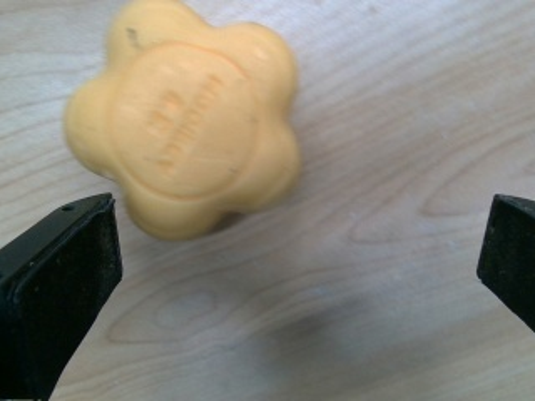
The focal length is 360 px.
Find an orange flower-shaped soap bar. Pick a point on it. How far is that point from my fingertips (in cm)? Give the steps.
Where the fingertips would meet: at (293, 207), depth ≈ 11.2 cm
Orange flower-shaped soap bar: at (184, 122), depth ≈ 8.9 cm
Forward = object depth - fingertip depth = 8.9 - 11.2 = -2.3 cm
Right of the fingertips ≈ -2.9 cm
Down from the fingertips ≈ -2.1 cm
Distance = √(forward² + right² + down²) = √((-2.3)² + (-2.9)² + (-2.1)²) = 4.3 cm
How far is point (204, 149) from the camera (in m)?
0.091
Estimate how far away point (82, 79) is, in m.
0.120
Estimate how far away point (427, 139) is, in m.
0.125
